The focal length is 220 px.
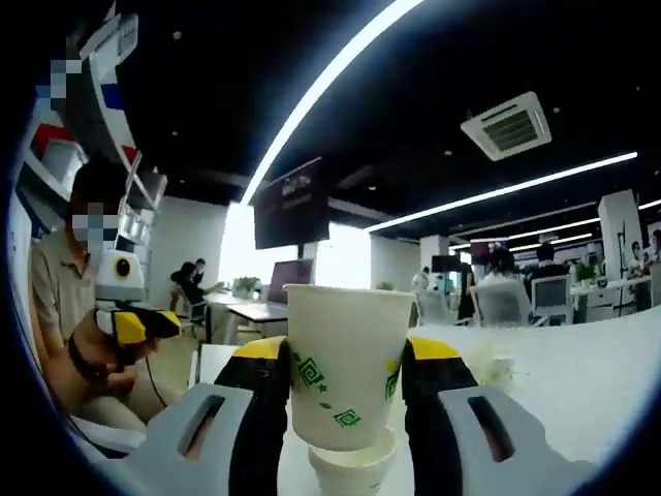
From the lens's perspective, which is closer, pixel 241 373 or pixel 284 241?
pixel 241 373

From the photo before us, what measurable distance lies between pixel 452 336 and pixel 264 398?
103.3cm

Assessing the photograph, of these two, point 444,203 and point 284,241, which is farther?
point 444,203

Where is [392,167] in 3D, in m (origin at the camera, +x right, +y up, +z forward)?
(0.792, 1.159, 3.280)

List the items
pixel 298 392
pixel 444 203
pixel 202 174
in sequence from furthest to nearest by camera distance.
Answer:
1. pixel 444 203
2. pixel 202 174
3. pixel 298 392

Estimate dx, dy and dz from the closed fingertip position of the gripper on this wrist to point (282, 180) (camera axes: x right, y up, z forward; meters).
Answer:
(-0.326, 0.371, 0.951)

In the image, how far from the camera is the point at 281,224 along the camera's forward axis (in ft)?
3.551

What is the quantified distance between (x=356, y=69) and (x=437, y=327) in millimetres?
2234

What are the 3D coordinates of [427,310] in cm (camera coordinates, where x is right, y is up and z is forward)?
(89.4, -74.1, 212.8)

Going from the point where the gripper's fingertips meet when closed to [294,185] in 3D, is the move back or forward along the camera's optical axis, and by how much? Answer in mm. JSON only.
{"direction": "forward", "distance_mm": 882}

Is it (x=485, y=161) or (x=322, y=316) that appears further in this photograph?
(x=485, y=161)

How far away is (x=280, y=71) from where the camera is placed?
1.647 m

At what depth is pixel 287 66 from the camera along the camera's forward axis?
1.591 metres

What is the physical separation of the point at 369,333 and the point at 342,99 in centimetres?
252.6

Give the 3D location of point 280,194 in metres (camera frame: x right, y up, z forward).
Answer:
(-0.326, 0.240, 1.090)

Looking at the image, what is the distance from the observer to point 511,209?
3.960 m

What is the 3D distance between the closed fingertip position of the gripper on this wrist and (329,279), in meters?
5.384

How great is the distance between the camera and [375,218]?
5240 millimetres

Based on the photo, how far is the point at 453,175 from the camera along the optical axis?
3.170 meters

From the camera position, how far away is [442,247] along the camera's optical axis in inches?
228.54

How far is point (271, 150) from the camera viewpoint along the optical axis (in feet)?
8.514

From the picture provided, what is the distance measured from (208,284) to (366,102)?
4.435 meters

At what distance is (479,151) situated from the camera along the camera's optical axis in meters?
2.457

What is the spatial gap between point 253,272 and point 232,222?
4.085 feet

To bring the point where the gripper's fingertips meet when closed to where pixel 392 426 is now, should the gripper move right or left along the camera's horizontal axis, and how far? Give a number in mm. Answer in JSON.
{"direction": "right", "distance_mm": 70}

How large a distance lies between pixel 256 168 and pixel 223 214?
5.863ft

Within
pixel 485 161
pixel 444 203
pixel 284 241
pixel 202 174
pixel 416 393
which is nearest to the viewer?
pixel 416 393
